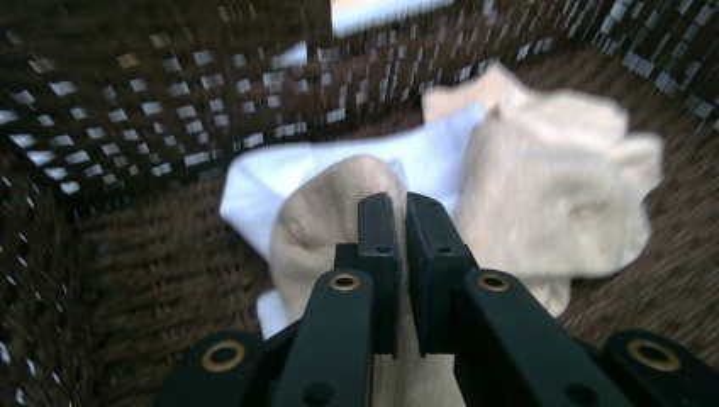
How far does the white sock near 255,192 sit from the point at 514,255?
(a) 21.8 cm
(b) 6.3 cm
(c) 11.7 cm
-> c
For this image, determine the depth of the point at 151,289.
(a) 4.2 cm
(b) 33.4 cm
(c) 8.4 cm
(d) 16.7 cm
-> d
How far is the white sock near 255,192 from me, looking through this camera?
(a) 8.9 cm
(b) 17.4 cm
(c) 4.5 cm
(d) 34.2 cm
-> b
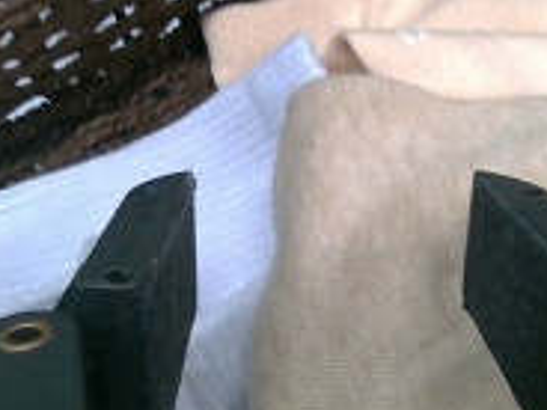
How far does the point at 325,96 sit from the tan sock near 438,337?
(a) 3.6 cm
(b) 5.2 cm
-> b
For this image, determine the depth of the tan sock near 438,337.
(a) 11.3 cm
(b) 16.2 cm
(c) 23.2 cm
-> a
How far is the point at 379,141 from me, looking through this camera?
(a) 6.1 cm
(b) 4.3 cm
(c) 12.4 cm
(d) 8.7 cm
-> c
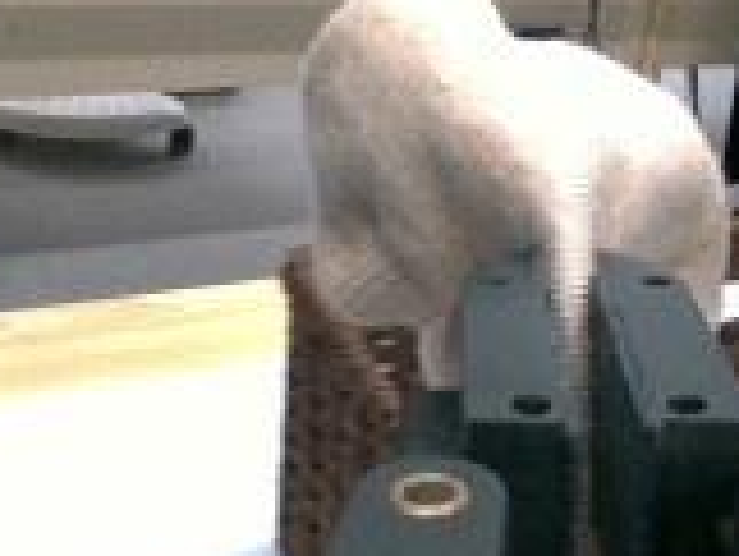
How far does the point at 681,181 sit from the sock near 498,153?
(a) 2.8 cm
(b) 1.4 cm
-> a
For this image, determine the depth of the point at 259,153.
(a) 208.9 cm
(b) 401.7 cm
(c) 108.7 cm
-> a
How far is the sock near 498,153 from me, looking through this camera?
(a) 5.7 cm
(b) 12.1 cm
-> b
